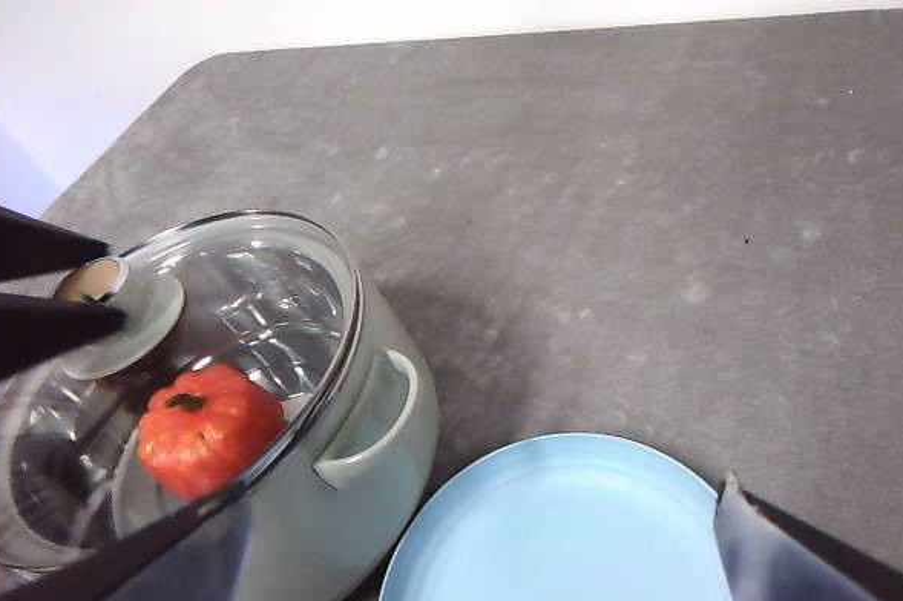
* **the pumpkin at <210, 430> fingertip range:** 28.9 cm.
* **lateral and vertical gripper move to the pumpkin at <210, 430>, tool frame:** 15.0 cm left and 9.8 cm down.
